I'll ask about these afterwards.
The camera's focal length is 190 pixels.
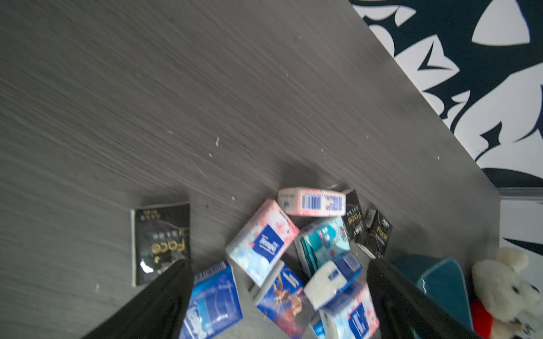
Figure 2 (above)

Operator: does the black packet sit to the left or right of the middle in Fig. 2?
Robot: left
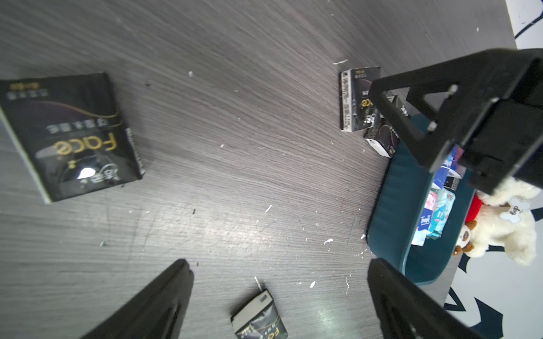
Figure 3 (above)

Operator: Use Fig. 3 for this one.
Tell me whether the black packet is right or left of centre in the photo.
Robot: left
